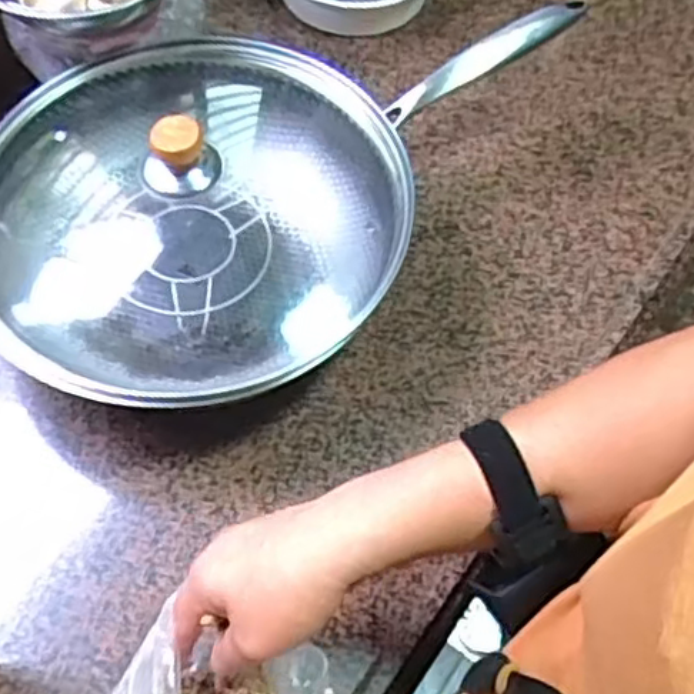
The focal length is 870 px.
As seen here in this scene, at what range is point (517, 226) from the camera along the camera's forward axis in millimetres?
776

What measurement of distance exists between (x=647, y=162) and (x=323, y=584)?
0.57 metres

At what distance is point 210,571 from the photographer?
459 millimetres

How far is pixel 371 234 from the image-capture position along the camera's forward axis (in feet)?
2.05

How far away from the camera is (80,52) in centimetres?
71.9

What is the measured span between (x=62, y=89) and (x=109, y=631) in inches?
16.67

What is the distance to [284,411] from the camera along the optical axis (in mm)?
664

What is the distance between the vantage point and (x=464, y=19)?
0.93m

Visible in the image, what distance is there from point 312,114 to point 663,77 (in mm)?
390

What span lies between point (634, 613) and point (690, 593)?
2.1cm

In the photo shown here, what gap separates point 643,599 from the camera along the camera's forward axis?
0.923 ft

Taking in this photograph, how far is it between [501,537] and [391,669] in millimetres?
182

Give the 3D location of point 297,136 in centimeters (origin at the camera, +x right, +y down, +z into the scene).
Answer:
(-4.3, -17.9, 74.2)

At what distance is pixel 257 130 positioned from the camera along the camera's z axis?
753 millimetres

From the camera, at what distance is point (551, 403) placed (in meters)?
0.43

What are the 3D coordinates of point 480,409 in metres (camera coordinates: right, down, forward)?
(0.100, 0.047, 0.675)

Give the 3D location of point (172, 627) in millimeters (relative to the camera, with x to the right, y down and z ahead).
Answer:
(-97, 154, 477)

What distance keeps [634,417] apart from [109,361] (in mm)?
395
